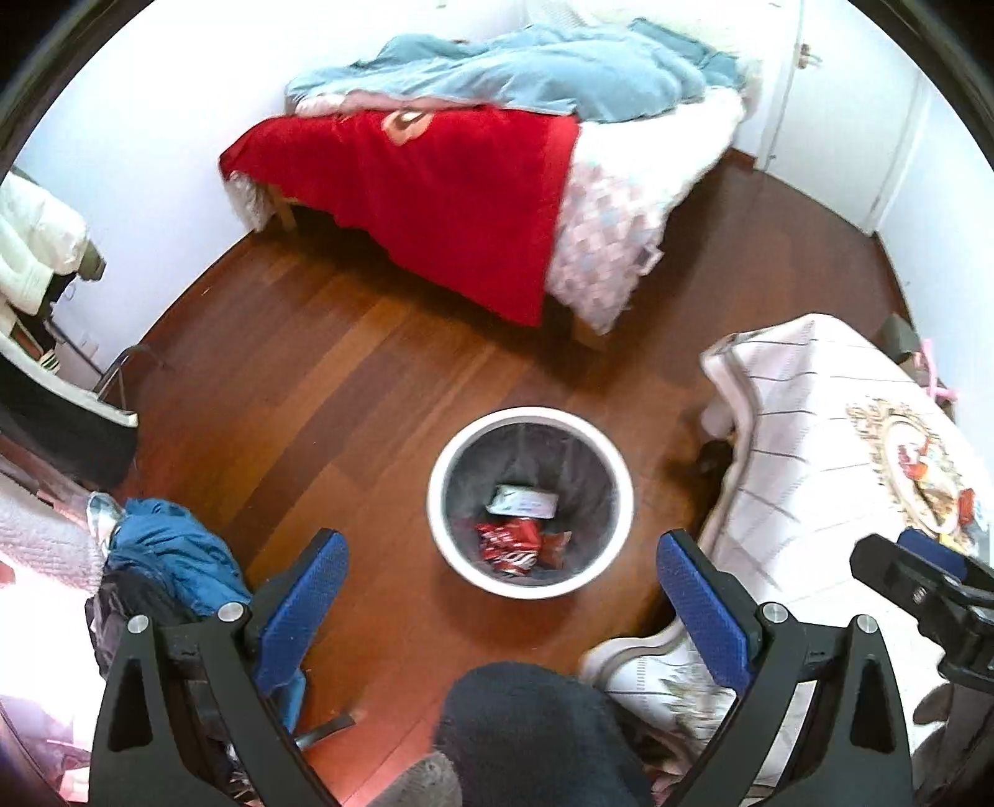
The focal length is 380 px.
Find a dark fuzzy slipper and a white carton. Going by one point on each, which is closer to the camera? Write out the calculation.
Dark fuzzy slipper: pixel (528, 727), depth ≈ 19.0 cm
White carton: pixel (522, 501), depth ≈ 61.9 cm
Compare the depths: 19.0 < 61.9
Closer to the camera: dark fuzzy slipper
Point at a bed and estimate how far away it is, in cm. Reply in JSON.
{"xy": [435, 162], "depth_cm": 61.0}
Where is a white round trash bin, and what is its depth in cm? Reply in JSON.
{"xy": [448, 460], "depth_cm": 46.3}
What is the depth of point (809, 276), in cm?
103.9
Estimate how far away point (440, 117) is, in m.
0.571
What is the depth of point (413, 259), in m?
0.847
